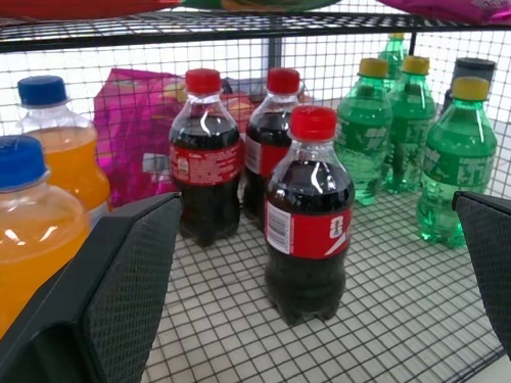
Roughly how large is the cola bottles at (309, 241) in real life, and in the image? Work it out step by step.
Real size ~ 15.2 cm
Edge pixels: (309, 105), (309, 318)
Apparent size = 318 - 105 = 213 px
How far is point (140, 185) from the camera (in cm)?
42.7
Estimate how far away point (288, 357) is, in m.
0.265
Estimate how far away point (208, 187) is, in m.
0.342
